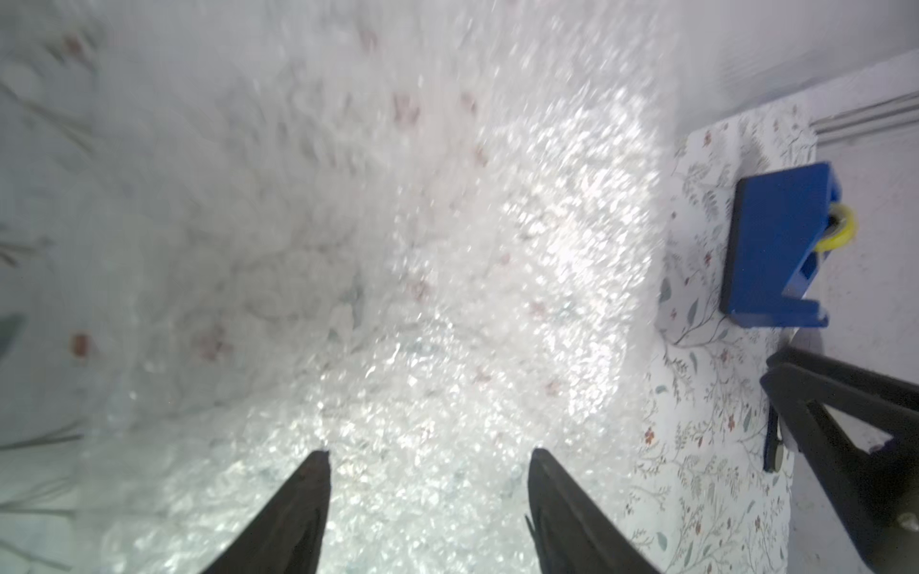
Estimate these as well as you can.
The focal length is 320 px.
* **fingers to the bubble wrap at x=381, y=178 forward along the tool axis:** 7.7 cm
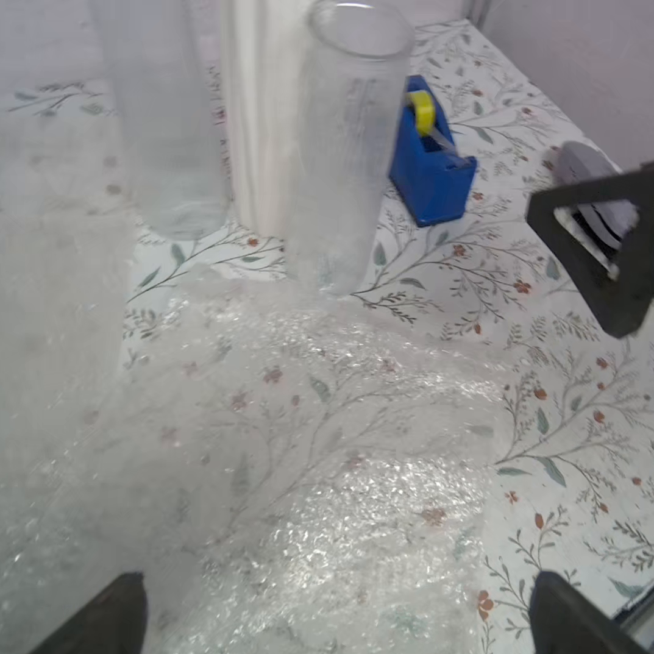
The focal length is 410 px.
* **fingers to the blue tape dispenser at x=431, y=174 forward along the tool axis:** 38.3 cm
